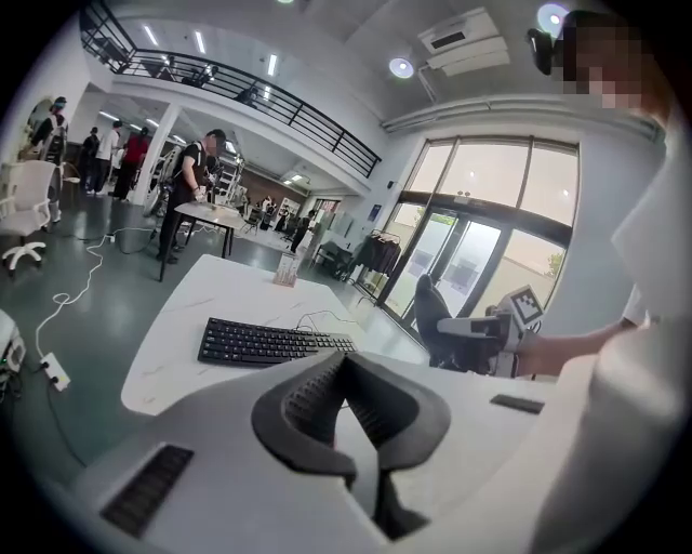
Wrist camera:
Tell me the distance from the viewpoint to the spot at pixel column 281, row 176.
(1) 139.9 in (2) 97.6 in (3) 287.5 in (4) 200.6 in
4
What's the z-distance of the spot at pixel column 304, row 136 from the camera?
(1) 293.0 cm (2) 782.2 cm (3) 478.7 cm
1
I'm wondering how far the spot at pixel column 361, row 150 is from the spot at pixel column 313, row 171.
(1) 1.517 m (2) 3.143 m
1
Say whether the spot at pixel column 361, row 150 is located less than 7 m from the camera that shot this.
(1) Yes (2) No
1
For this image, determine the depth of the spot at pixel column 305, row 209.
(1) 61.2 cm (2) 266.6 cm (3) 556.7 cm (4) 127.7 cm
3
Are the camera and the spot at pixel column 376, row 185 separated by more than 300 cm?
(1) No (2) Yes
2
